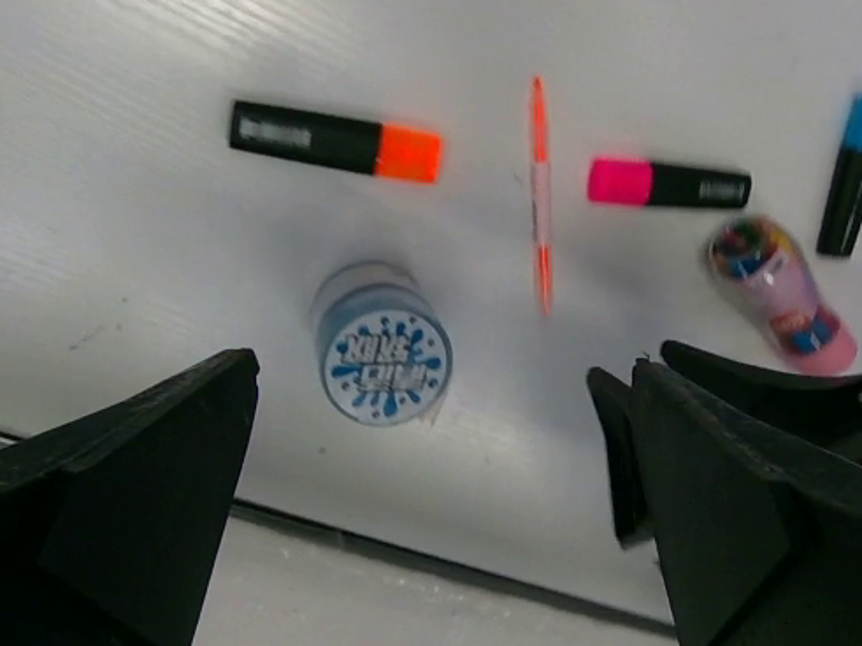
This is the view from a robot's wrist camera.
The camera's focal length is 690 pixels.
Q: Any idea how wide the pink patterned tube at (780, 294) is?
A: 4.3 cm.
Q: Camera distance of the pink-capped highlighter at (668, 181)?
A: 39.7 cm.
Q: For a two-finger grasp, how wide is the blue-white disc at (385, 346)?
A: 6.1 cm.
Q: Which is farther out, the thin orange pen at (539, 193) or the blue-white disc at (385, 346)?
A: The thin orange pen.
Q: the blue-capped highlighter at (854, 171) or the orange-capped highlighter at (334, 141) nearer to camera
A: The orange-capped highlighter.
